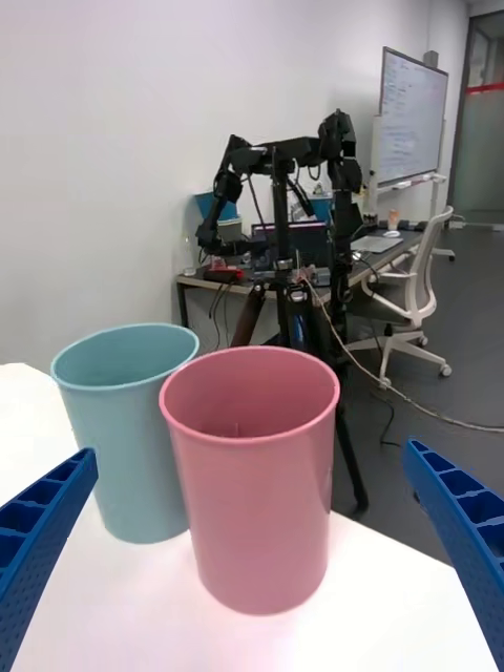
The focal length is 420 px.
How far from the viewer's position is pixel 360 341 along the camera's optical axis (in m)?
2.597

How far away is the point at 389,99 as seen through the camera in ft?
9.782

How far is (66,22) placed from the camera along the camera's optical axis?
55.60 inches

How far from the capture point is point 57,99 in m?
1.437

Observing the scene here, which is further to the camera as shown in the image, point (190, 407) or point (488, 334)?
point (488, 334)

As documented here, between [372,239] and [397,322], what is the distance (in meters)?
0.555

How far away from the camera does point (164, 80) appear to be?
1.767 m

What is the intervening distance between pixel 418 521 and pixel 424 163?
3607 mm

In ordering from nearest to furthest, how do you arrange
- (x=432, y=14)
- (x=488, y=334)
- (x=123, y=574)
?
(x=123, y=574) < (x=488, y=334) < (x=432, y=14)

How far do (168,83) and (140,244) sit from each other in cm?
71.1

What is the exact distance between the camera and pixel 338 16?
2.755 meters

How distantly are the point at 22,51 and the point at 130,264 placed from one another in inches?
31.94

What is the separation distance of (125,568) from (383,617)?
278 mm

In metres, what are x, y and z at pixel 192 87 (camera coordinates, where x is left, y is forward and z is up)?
(0.260, 1.892, 1.170)

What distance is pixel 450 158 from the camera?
5763mm

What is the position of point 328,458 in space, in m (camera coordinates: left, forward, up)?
(-0.071, 0.367, -0.106)

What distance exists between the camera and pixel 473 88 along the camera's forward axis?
551.8 cm

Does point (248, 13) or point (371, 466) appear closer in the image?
point (371, 466)

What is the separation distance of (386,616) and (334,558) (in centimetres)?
7.6

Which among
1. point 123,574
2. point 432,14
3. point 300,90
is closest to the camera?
point 123,574

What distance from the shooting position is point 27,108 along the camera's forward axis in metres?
1.368

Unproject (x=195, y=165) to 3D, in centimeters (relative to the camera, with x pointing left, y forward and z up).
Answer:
(25.8, 200.4, 85.2)

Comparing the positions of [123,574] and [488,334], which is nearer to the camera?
[123,574]
